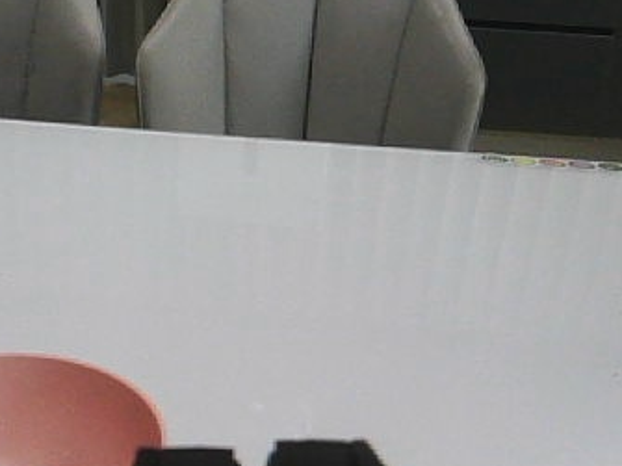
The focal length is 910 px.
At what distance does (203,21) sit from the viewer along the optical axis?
1.28 metres

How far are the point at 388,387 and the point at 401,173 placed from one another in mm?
371

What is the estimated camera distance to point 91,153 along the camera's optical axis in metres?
0.83

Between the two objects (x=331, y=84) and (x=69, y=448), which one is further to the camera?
(x=331, y=84)

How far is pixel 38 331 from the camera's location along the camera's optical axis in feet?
1.73

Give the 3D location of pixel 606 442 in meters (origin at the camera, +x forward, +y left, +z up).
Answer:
(0.482, -0.150, -0.108)

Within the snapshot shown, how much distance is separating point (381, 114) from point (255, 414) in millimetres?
903

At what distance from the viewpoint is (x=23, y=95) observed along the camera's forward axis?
1338mm

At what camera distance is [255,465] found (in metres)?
0.43

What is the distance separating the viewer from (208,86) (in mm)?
1297

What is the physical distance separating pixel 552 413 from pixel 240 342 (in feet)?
0.58

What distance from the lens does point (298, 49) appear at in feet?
4.41

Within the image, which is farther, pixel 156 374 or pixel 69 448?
pixel 156 374

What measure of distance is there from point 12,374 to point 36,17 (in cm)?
103.0

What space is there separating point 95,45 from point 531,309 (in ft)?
2.77

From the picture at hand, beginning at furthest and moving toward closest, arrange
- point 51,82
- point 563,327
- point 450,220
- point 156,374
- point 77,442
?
point 51,82 → point 450,220 → point 563,327 → point 156,374 → point 77,442

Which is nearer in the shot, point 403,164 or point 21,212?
point 21,212

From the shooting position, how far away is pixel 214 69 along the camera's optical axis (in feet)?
4.27

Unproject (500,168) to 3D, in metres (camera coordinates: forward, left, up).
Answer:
(0.882, -0.177, 0.061)

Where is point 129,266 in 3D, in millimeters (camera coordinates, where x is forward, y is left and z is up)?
(618, 125, -23)

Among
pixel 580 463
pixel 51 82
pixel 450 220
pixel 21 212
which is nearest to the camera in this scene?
pixel 580 463

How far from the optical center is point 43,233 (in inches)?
25.91

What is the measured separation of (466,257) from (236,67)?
71.8cm
